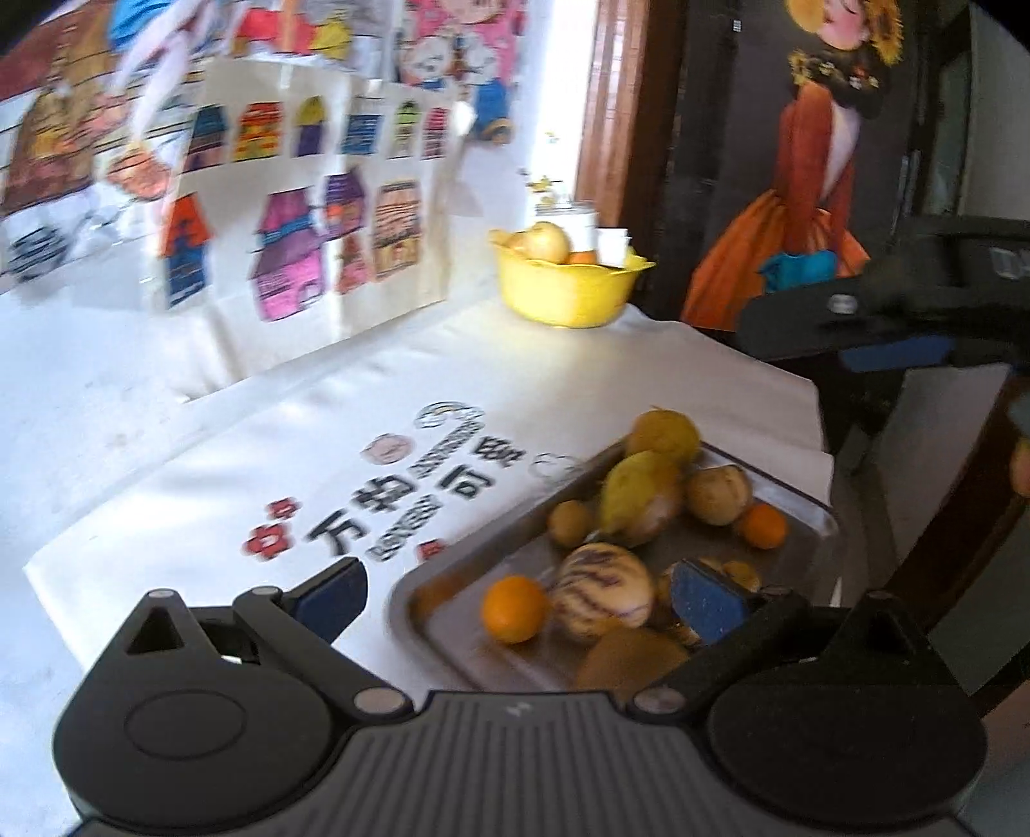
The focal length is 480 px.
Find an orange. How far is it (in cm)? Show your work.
Pixel: (515, 608)
Endpoints: (490, 586), (538, 634)
Size in pixels = √((538 − 490)² + (634 − 586)²) = 68 px
Physical size ≈ 3.5 cm
Distance from the camera = focal length × physical size / size in pixels = 480 × 3.5 / 68 = 24.7 cm
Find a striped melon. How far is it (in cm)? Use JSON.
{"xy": [601, 592], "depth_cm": 21.7}
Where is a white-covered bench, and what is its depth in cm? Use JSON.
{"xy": [194, 452], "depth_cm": 32.1}
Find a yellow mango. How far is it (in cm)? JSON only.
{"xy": [635, 492], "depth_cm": 29.0}
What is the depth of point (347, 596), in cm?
11.8
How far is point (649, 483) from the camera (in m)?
0.290
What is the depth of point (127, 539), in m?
0.237
